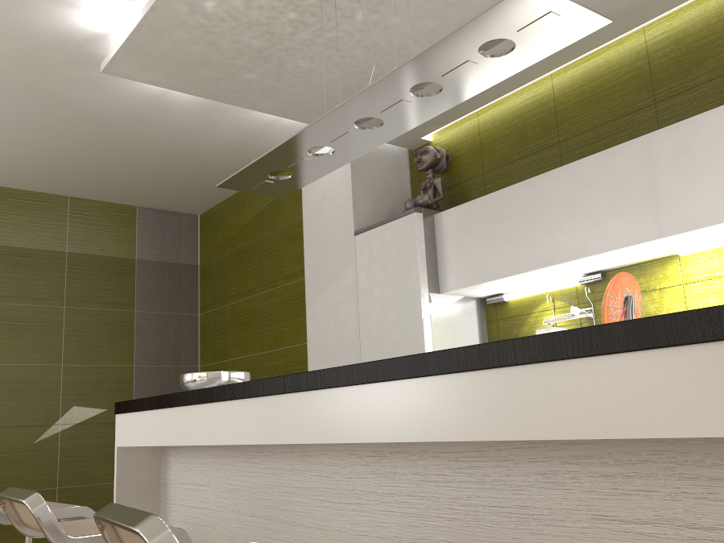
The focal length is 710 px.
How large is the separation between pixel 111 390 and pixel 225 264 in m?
1.24

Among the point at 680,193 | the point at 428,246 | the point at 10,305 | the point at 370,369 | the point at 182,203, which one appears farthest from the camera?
the point at 182,203

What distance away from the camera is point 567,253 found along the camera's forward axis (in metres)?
3.13

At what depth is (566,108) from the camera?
3612mm

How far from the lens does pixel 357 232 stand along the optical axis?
4.14 m

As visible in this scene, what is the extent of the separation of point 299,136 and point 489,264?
135 cm

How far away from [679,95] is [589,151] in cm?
48

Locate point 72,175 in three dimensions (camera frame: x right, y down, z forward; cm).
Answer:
(-200, -66, 487)

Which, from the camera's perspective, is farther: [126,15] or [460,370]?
[126,15]

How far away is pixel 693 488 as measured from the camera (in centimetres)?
132

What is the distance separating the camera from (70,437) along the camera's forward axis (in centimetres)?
497

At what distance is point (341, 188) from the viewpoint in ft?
14.1

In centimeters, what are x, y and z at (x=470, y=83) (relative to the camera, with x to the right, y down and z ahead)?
(33, -58, 219)

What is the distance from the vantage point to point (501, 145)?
12.9 feet

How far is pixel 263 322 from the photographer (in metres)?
4.91

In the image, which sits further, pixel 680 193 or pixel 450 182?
pixel 450 182

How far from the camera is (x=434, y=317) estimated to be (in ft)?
12.1

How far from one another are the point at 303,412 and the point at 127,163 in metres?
3.26

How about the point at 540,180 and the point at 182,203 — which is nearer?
the point at 540,180

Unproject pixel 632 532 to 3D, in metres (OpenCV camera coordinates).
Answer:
(0.53, 0.51, 1.40)

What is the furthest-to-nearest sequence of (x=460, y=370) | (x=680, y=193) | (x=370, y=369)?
(x=680, y=193) > (x=370, y=369) > (x=460, y=370)

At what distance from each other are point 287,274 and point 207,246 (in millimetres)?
1305

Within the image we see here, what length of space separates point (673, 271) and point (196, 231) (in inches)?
153
